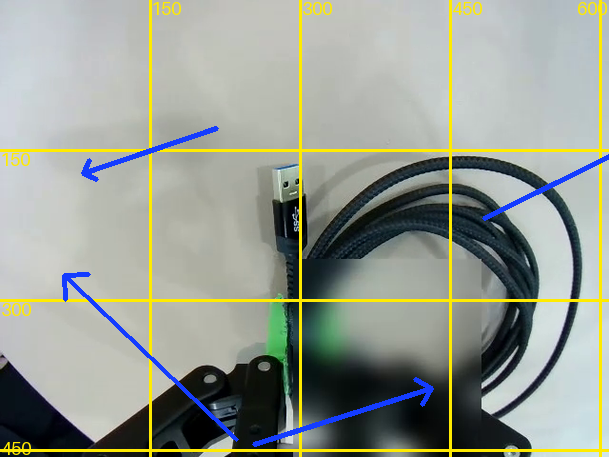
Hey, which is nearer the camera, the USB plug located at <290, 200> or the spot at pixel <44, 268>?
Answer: the USB plug located at <290, 200>
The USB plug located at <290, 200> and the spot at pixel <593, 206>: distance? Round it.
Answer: 7 inches
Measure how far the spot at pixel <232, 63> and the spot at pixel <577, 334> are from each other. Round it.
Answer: 10 inches
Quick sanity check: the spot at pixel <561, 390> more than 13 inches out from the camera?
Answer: no
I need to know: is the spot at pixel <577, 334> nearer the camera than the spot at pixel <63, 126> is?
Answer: no
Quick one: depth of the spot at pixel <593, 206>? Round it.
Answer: 6 inches
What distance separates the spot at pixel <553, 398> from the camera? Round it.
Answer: 8 inches
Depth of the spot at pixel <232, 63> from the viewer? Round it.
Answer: 5 inches
